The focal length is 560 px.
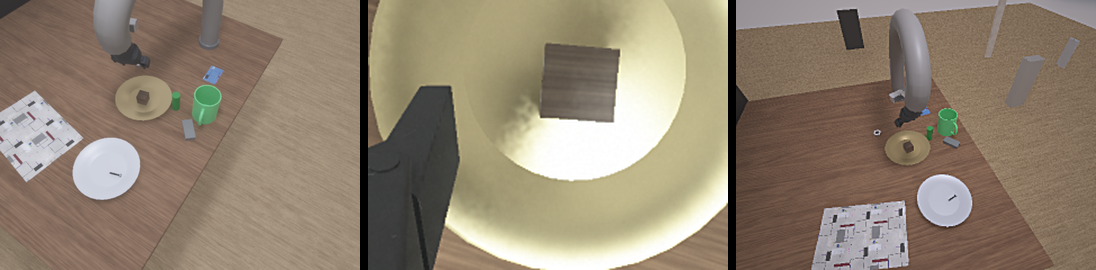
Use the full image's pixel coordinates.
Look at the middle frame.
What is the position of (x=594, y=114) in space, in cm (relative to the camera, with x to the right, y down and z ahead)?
(2.2, -1.0, 26.0)

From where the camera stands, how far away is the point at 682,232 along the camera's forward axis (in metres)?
0.288

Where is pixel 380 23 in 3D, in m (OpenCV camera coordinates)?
(-0.082, -0.054, 0.272)

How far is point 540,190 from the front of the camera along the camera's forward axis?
0.296 m

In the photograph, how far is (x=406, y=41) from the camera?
0.278 meters

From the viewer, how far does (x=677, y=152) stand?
0.294 m

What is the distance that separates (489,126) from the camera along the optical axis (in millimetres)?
295

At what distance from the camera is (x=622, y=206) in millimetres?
295

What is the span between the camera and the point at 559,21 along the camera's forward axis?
0.289 meters

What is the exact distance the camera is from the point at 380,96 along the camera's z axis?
277 mm
